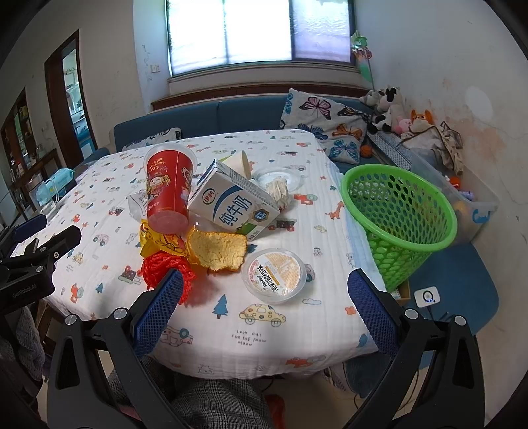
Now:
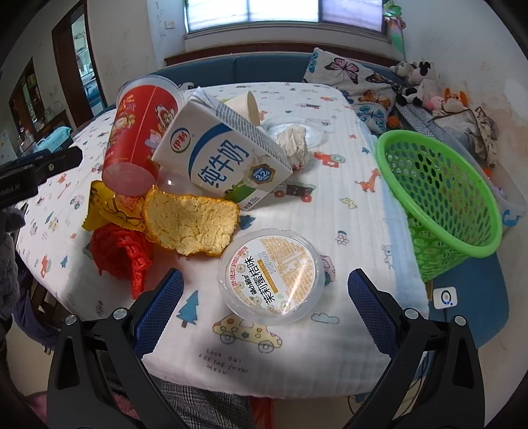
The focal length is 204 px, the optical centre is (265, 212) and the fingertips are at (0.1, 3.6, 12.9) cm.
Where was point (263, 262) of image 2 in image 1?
[269, 267]
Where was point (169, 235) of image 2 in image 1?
[203, 259]
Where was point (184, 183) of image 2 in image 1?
[207, 224]
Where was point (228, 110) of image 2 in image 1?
[236, 174]
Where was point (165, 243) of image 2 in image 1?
[202, 263]
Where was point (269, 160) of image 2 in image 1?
[265, 206]
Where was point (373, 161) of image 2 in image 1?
[338, 196]
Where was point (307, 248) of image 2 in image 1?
[294, 257]
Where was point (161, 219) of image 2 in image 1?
[197, 249]
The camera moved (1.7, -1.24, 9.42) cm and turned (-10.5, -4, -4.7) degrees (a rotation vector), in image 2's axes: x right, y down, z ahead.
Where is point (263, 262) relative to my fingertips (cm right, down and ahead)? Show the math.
Same point in image 1: (269, 267)
Lens distortion: small
Without the rotation = (269, 267) rotated by (10.5, 4, 4.7) degrees = (280, 229)
Shift in y = 229 - 262 = -33 px
Pixels from centre = 229 - 212 = 17 px
Depth = (focal length * move down - pixels from centre * move ahead) / shift = (204 * (-1.24) - 17 * 9.42) / (-33) = (-252.96 - 160.14) / (-33) = -413.1 / (-33) = 12.5 cm
Right of the camera = (x - centre x) * depth / focal length = (263 - 265) * 12.5 / 204 = -0.1 cm
Down from the camera = (y - centre y) * depth / focal length = (262 - 212) * 12.5 / 204 = 3.1 cm
Offset = (right, down, depth) - fingertips = (-0.1, 3.1, 12.5) - (0.1, 3.6, 12.9) = (-0.2, -0.5, -0.4) cm
Between the fingers? yes
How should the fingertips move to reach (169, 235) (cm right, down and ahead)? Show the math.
Same point in image 1: (203, 259)
Lens distortion: too large to triangulate
Depth: about 15.3 cm
Right of the camera: about -7.9 cm
Down from the camera: about 1.9 cm
Offset = (right, down, depth) - fingertips = (-7.9, 1.9, 15.3) - (0.1, 3.6, 12.9) = (-8.0, -1.7, 2.4) cm
Between the fingers? no
